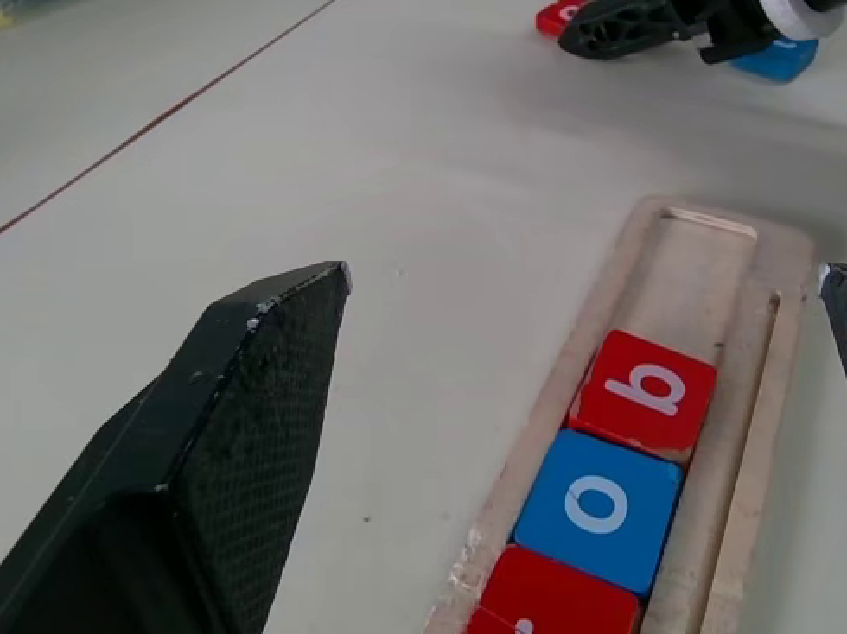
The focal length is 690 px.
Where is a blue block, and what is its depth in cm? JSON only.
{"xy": [598, 510], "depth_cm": 15.1}
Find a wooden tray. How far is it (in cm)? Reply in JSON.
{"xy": [711, 284], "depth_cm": 20.8}
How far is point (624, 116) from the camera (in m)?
0.28
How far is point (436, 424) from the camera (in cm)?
17.8
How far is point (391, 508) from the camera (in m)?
0.16
